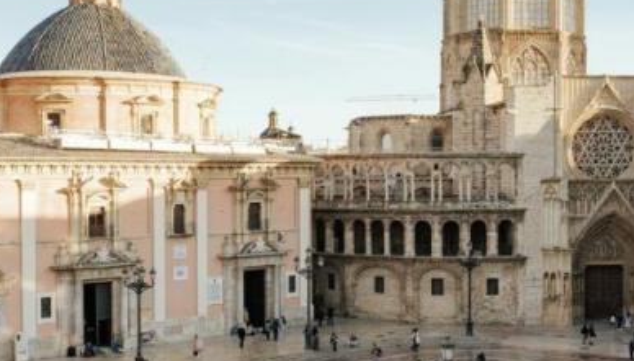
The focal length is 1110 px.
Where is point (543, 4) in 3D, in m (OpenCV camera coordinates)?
(11.93, -9.30, 58.57)

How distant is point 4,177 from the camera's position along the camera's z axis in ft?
130

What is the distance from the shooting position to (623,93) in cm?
5064

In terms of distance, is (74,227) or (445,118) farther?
(445,118)

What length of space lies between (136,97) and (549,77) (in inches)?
835

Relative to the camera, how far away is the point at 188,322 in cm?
4495

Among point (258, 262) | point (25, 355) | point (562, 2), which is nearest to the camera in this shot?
point (25, 355)

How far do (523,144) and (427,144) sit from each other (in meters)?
6.13

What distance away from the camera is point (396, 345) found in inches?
1755

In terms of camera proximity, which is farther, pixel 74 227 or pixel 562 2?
pixel 562 2

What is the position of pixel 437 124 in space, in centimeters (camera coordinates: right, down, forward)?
(591, -273, 5457)

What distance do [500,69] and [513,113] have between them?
8267 millimetres

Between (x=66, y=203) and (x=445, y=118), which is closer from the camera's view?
(x=66, y=203)

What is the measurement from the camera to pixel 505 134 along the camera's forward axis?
5003 cm

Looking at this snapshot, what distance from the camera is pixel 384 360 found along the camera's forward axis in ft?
135

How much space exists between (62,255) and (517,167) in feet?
68.0

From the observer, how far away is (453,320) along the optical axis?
1981 inches

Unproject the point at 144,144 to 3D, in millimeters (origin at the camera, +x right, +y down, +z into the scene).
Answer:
(-6841, -1422, 44236)

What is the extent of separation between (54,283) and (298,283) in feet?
39.5

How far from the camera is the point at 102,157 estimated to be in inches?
1649

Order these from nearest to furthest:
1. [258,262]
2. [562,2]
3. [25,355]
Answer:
[25,355], [258,262], [562,2]

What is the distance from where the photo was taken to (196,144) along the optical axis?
46298mm

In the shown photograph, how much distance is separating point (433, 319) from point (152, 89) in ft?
53.6
